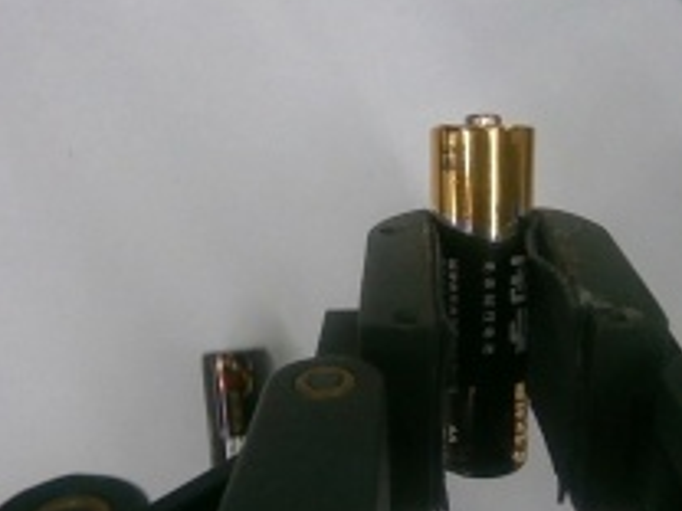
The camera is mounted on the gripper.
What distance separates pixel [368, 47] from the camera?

0.163 m.

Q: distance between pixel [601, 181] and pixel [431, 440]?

0.092 m.

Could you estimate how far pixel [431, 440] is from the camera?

0.078 m.

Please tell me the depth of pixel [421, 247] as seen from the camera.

0.096 m.

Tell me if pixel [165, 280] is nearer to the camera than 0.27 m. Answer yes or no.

Yes.

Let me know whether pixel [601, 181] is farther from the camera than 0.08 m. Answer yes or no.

Yes.

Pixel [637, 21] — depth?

0.148 m.

